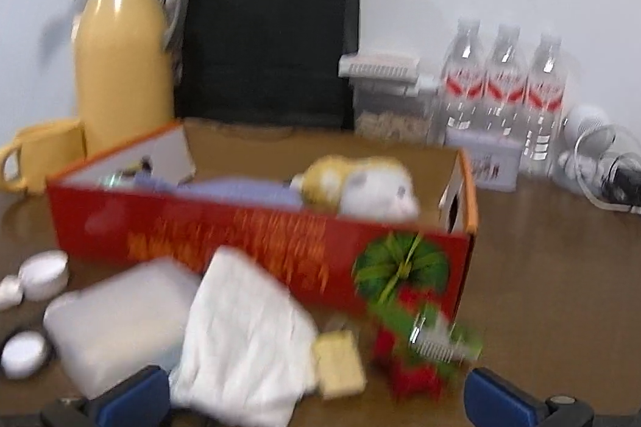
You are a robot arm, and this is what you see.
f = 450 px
Q1. For the cloth located at (244,370) to reach the yellow thermos jug, which depth direction relative to the camera is needed: farther or closer? Format: JSON
A1. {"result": "farther"}

Q2. Given the location of the cardboard box located at (339,262), what camera-frame translation (left/right, up/down, forward/back) would bring the yellow thermos jug located at (122,58) to it? (in centimetres) Positive means right and down and forward. Format: JSON
A2. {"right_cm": 26.1, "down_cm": 25.9, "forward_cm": -21.5}

Q3. Which way must the yellow thermos jug move to reach the cloth located at (244,370), left or right? Format: JSON
A3. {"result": "right"}

Q4. Is the cloth located at (244,370) narrow enough to fit between gripper fingers opened all the way to 4.7 cm? Format: JSON
A4. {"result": false}

Q5. If the cardboard box located at (339,262) is your reference, is the cloth located at (244,370) up or down in this image? Format: JSON
A5. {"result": "down"}

